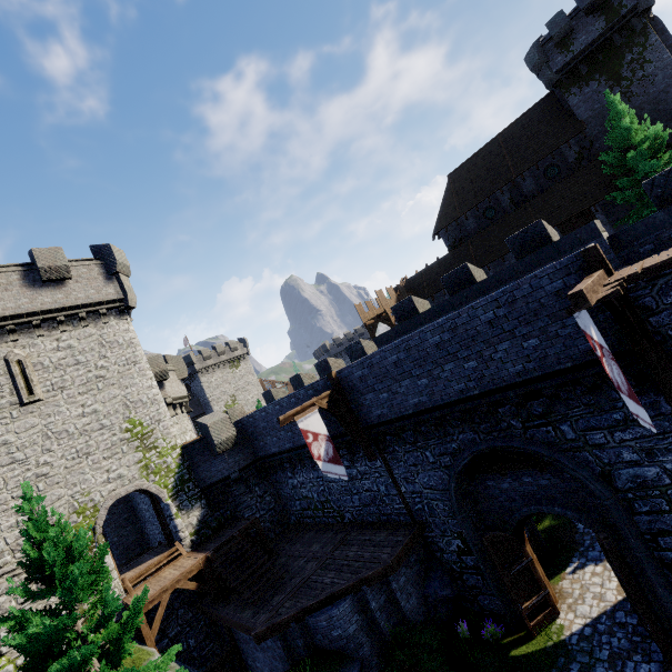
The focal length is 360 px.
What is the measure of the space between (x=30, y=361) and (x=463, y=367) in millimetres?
19912

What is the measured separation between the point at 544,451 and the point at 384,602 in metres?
7.97

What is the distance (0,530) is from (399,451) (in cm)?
1675

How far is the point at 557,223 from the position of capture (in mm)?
29482

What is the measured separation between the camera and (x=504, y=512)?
13.3 metres

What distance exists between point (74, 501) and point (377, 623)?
14.2 metres

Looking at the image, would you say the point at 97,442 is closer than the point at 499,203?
Yes

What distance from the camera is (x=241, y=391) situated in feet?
194

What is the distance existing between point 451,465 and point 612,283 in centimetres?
841

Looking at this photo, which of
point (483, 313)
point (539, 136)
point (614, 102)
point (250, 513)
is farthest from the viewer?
point (539, 136)

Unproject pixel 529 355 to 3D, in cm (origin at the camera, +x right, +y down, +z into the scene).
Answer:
(539, 55, 1005)

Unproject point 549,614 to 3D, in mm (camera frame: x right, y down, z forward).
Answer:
(7366, 9633, 12660)

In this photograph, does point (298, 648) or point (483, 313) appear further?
point (298, 648)

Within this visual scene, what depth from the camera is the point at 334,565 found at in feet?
47.8

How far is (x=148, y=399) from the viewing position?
19.9 m

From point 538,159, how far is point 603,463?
102 feet

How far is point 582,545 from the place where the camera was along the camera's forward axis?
15258mm

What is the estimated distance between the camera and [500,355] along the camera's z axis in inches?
416

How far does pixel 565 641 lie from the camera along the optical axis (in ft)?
38.8

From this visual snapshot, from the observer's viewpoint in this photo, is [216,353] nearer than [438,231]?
No

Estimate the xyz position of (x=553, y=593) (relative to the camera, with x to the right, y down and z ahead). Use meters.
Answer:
(7.89, 9.34, 13.27)

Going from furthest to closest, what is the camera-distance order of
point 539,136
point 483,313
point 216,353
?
1. point 216,353
2. point 539,136
3. point 483,313

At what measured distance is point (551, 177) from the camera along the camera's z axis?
3195cm
